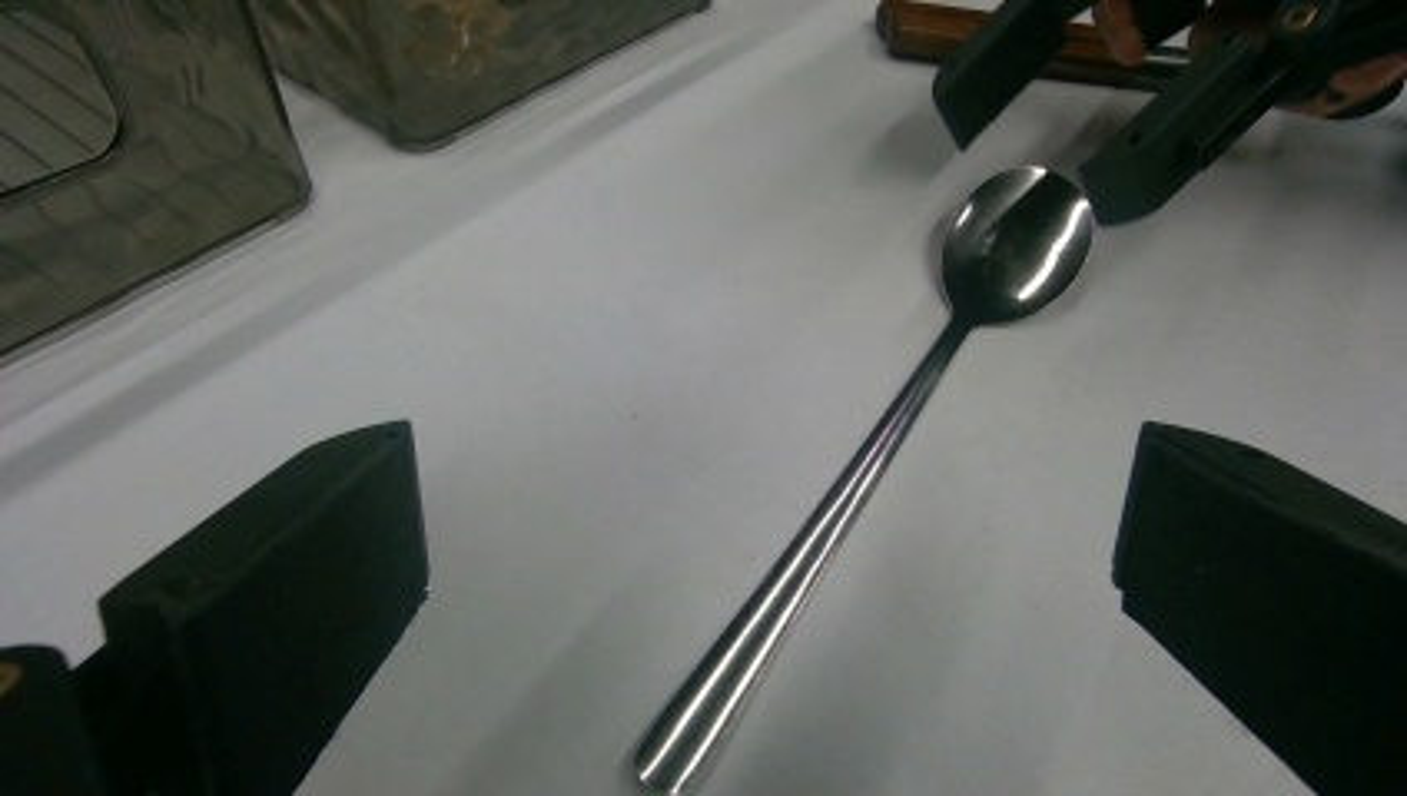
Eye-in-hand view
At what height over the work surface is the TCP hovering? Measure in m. about 0.04 meters
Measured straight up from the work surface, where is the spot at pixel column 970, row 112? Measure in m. about 0.03 meters
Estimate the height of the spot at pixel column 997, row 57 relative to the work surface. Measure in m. about 0.04 meters
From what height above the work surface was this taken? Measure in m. about 0.13 meters
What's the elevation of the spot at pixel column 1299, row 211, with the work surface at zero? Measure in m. about 0.00 meters
